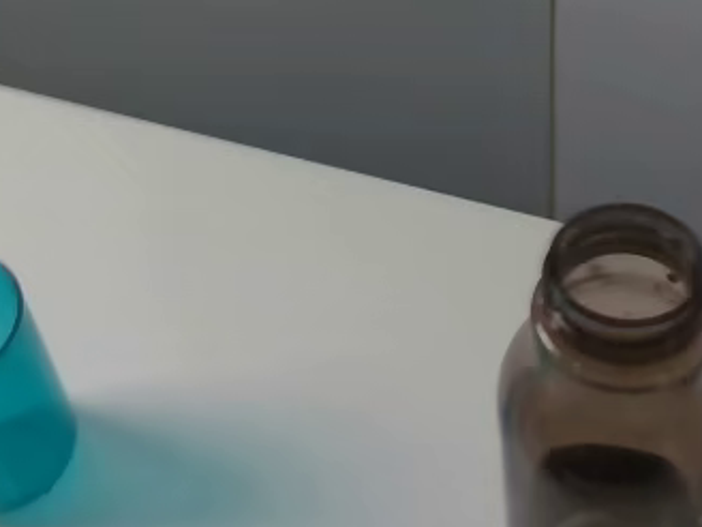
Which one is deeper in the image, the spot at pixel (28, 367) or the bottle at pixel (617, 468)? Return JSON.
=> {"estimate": "spot at pixel (28, 367)"}
